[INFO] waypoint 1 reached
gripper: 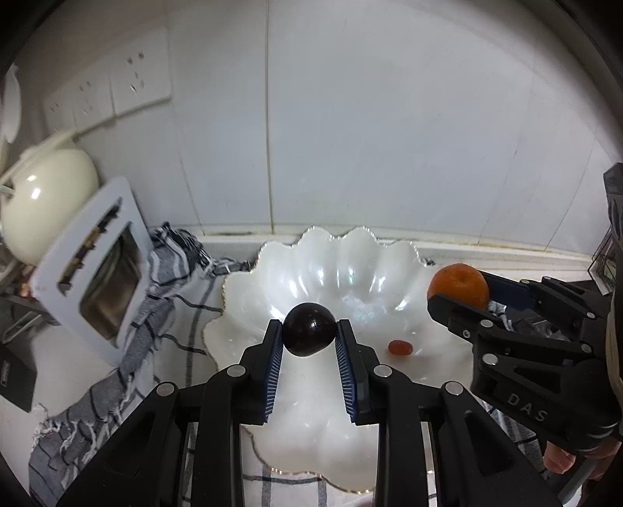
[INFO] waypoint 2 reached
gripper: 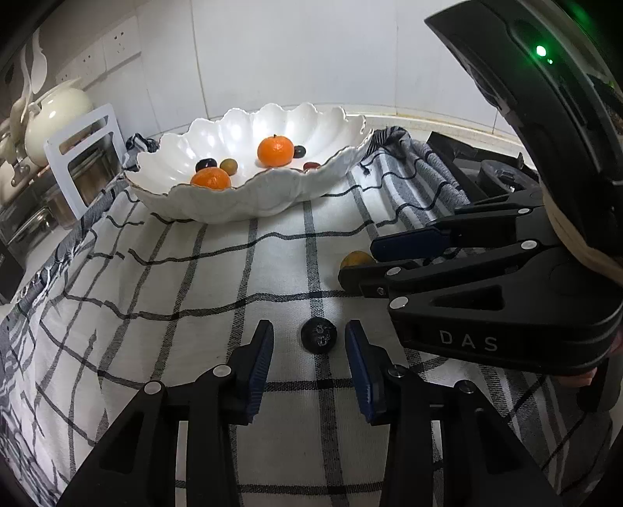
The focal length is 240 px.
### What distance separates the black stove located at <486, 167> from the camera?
8.0 inches.

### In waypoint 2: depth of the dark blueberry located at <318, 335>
5.2 inches.

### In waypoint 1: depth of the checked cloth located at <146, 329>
9.1 inches.

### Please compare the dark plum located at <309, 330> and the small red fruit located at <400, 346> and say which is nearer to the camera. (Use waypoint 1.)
The dark plum.

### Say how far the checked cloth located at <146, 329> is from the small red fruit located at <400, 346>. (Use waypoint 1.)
11.6 inches.

